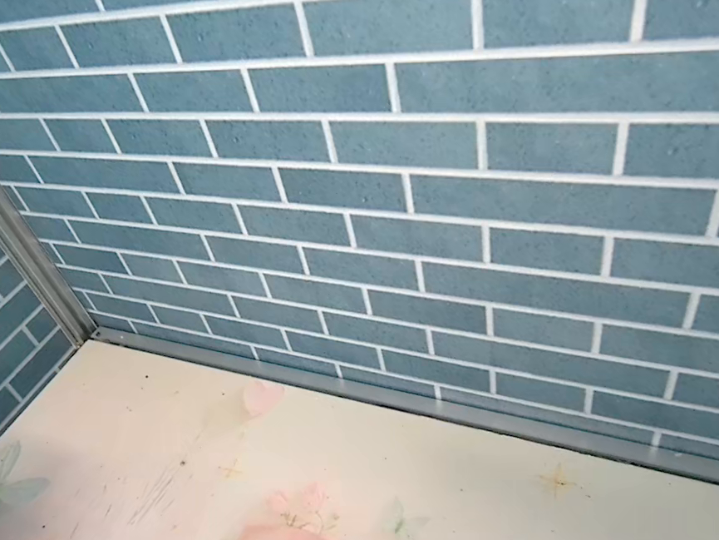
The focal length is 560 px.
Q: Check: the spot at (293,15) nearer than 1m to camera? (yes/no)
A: Yes.
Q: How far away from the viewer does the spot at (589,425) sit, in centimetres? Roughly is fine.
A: Approximately 55cm.
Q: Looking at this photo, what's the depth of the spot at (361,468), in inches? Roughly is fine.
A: Approximately 22in.
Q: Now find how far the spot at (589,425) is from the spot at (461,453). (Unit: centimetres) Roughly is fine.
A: Approximately 13cm.
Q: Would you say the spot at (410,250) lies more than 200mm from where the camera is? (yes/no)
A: Yes.
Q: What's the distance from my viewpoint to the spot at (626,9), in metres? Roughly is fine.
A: Approximately 0.34m.
